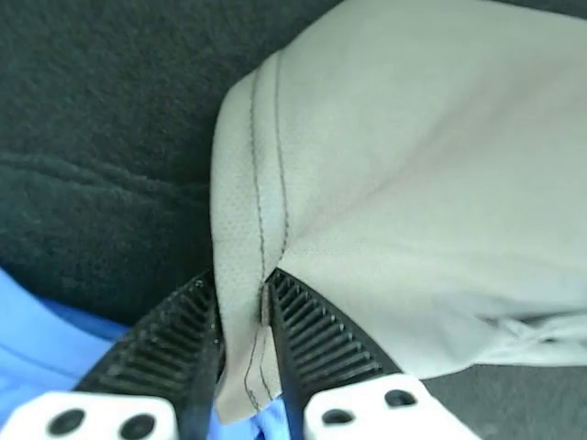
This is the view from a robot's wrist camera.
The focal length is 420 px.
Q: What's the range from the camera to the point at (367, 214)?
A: 5.5 in
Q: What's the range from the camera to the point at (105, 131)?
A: 5.7 in
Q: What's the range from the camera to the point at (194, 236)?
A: 6.2 in
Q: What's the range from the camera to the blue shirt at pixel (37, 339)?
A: 5.4 in
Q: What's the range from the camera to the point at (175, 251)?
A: 6.3 in
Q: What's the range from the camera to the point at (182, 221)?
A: 6.2 in
